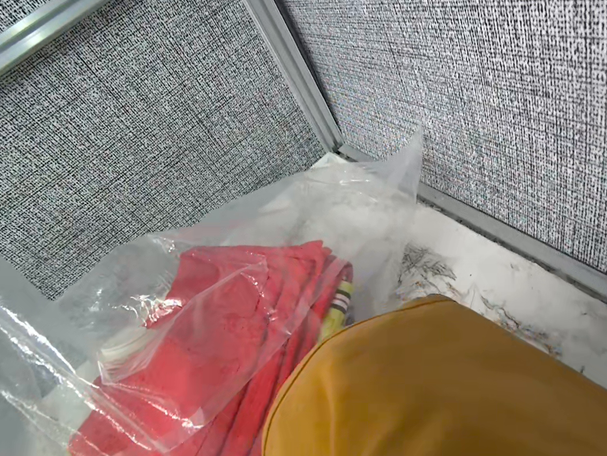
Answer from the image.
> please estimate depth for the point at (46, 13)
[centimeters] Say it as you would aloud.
sixty-four centimetres
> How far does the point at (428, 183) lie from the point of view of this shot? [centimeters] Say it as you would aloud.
fifty-seven centimetres
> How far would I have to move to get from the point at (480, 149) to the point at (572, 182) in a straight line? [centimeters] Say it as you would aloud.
eleven centimetres
